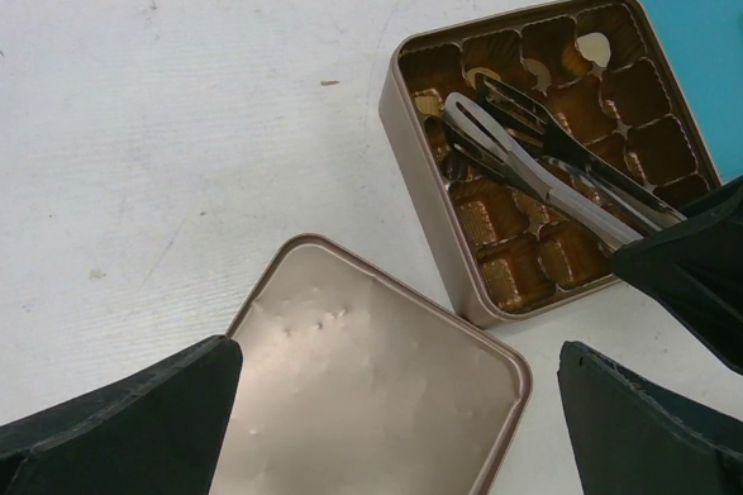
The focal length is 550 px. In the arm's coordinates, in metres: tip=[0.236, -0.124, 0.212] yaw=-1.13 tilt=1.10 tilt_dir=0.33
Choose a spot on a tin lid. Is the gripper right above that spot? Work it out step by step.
Tin lid: pixel (375, 398)
Spot straight below the gripper: (342, 377)
Offset right in the image ~ 0.021 m
Offset up in the image ~ -0.012 m
Image right, in the arm's axes = (cos(yaw), sin(yaw)) = (cos(-1.13), sin(-1.13)) = (0.427, -0.904)
Image up, in the arm's axes = (-sin(yaw), cos(yaw)) = (0.904, 0.427)
Move = offset right * image right + offset up * image up = 0.021 * (0.427, -0.904) + (-0.012) * (0.904, 0.427) = (-0.002, -0.024) m
New position = tip + move = (0.236, -0.124) + (-0.002, -0.024) = (0.234, -0.148) m
Length of the move = sqrt((-0.002)**2 + (-0.024)**2) = 0.024 m
Lined up (within 0.02 m)? 0.024 >= 0.02, so no
